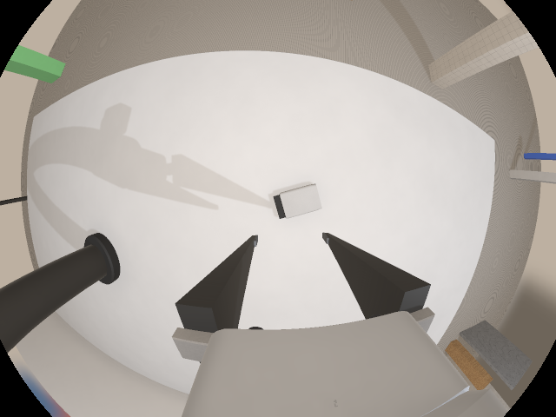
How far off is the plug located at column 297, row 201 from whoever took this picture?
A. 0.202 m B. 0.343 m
A. 0.202 m
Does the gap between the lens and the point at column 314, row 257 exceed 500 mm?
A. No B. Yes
A. No
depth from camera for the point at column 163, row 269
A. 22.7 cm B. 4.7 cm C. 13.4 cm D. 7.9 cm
A. 22.7 cm
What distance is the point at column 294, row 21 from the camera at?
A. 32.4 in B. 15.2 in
A. 32.4 in
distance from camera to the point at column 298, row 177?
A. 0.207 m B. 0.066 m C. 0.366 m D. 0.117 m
A. 0.207 m
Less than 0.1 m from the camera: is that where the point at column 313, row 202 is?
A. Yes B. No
B. No
